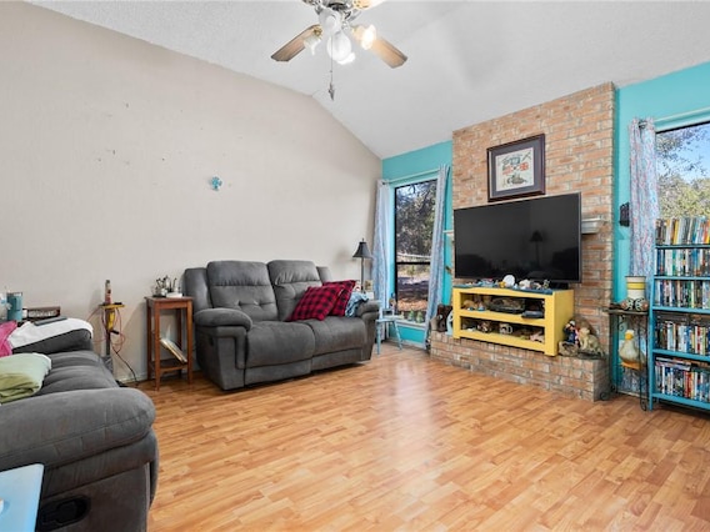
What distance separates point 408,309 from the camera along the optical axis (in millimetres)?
5245

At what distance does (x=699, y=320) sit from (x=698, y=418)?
26.6 inches

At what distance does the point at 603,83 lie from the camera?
314 centimetres

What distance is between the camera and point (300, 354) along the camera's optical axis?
11.2 ft

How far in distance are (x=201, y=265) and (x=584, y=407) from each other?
360 cm

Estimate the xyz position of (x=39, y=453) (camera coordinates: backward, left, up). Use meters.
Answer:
(-1.15, 0.89, -0.53)

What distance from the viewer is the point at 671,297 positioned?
2.65 meters

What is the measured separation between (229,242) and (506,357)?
298cm

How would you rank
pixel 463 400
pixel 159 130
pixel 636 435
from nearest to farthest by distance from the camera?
pixel 636 435, pixel 463 400, pixel 159 130

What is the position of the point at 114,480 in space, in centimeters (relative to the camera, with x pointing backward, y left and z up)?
(-130, 78, -70)

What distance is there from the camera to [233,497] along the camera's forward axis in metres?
1.78

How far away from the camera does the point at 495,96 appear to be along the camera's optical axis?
147 inches

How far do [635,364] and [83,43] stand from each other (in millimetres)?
5128

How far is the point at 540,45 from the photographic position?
3.08m

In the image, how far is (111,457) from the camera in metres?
1.29

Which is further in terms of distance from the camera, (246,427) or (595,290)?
(595,290)

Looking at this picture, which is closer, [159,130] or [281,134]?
[159,130]

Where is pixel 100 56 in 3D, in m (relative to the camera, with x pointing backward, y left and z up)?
(-3.42, 2.16, 1.78)

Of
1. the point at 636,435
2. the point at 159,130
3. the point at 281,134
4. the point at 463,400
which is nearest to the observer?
the point at 636,435

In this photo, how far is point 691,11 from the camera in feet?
8.11

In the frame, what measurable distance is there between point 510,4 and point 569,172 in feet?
4.79

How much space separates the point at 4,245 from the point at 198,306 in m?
1.44

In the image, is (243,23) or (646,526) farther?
(243,23)
